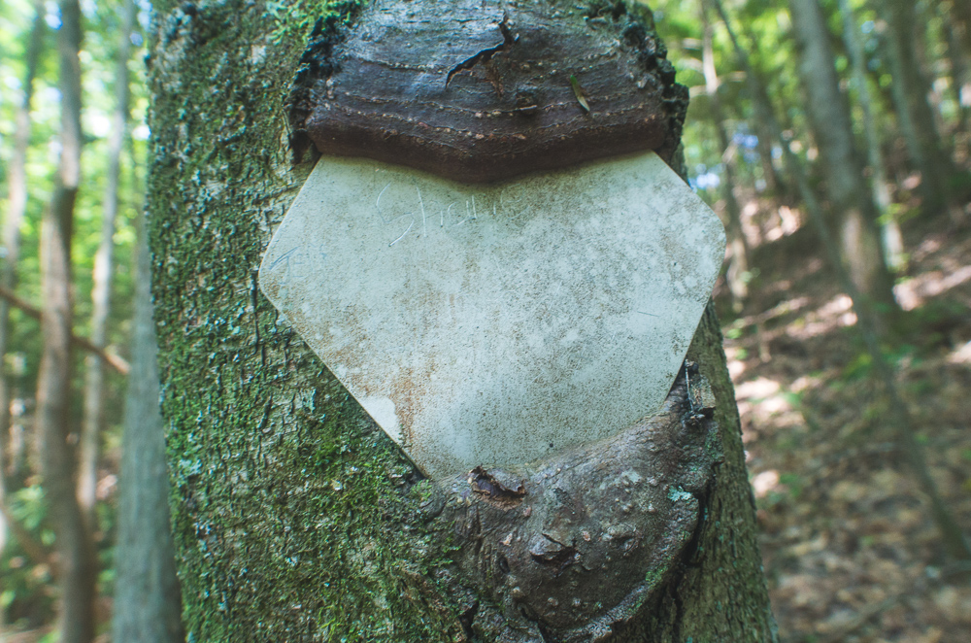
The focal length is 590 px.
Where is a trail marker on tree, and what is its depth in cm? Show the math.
Pixel: (496, 299)
Edges: (263, 291), (706, 299)
Span in pixels = √((706 − 263)² + (299 − 291)²) = 443 px
Actual span ≈ 21.0 cm
Distance from the camera = focal length × actual span / span in pixels = 590 × 21.0 / 443 = 28.0 cm
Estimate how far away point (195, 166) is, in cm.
29.2
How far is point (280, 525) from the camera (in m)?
0.272
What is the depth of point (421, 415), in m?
0.273
